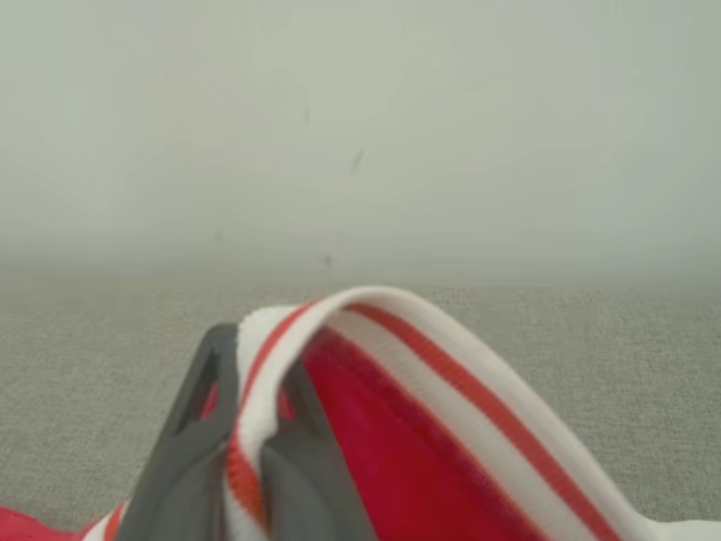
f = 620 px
Prompt: How far back from the lens is the spot at pixel column 366, row 169, in inches? Answer in a sentence.
Response: The z-distance from the camera to the spot at pixel column 366, row 169 is 16 inches.

Prompt: please estimate depth for the spot at pixel column 46, row 246
[inches] Answer in a sentence.
Response: The distance from the camera to the spot at pixel column 46, row 246 comes out to 18 inches.

Prompt: For the log: distance between the spot at pixel column 303, row 278 and the spot at pixel column 710, row 6, in inches? Answer in a sentence.
Response: Taking depth into account, the spot at pixel column 303, row 278 and the spot at pixel column 710, row 6 are 11 inches apart.

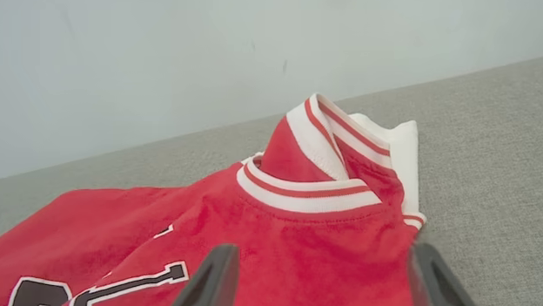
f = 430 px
Prompt: How far back from the lens is the spot at pixel column 283, row 137, in inches? Answer in a sentence.
Response: The z-distance from the camera to the spot at pixel column 283, row 137 is 10 inches.

Prompt: please estimate depth for the spot at pixel column 116, row 42
[inches] Answer in a sentence.
Response: The distance from the camera to the spot at pixel column 116, row 42 comes out to 24 inches.

Prompt: For the log: distance between the spot at pixel column 116, row 42 and the spot at pixel column 388, row 164, in inches? Answer in a sentence.
Response: Taking depth into account, the spot at pixel column 116, row 42 and the spot at pixel column 388, row 164 are 19 inches apart.

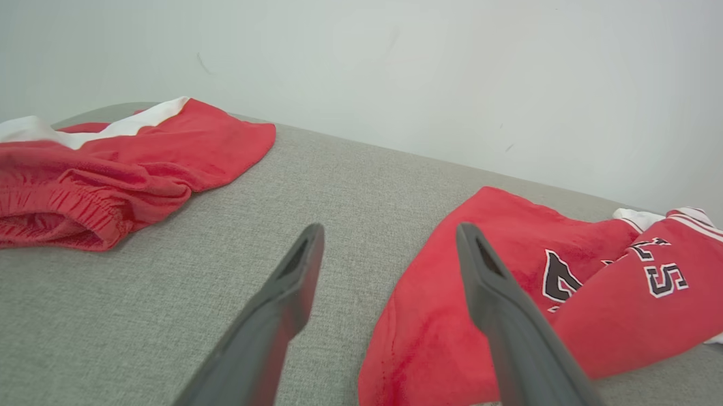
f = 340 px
Prompt: How far back from the lens is the spot at pixel column 451, row 186, in inches? Answer in a sentence.
Response: The z-distance from the camera to the spot at pixel column 451, row 186 is 14 inches.

Prompt: please estimate depth for the spot at pixel column 144, row 94
[inches] Answer in a sentence.
Response: The distance from the camera to the spot at pixel column 144, row 94 comes out to 23 inches.

Prompt: For the log: distance between the spot at pixel column 518, row 151 and the spot at pixel column 187, row 294, in inches? Answer in a sentence.
Response: Taking depth into account, the spot at pixel column 518, row 151 and the spot at pixel column 187, row 294 are 23 inches apart.

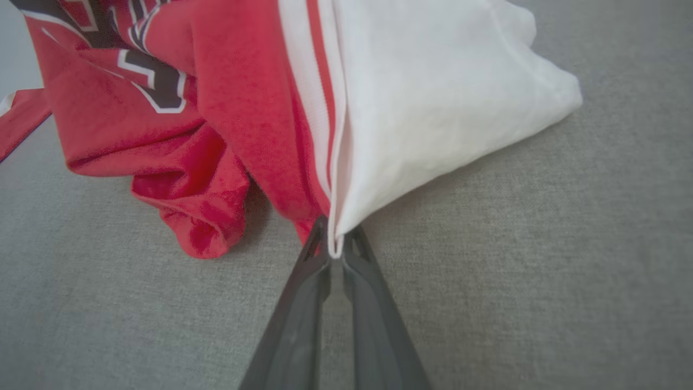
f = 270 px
Prompt: How far back from the lens is the spot at pixel column 249, row 285, in inches? Answer in a sentence.
Response: The z-distance from the camera to the spot at pixel column 249, row 285 is 4 inches.

Prompt: please estimate depth for the spot at pixel column 99, row 320
[inches] Answer in a sentence.
Response: The distance from the camera to the spot at pixel column 99, row 320 comes out to 4 inches.

Prompt: For the log: distance between the spot at pixel column 249, row 285 and the spot at pixel column 99, row 320, in inches? Answer in a sentence.
Response: Taking depth into account, the spot at pixel column 249, row 285 and the spot at pixel column 99, row 320 are 3 inches apart.

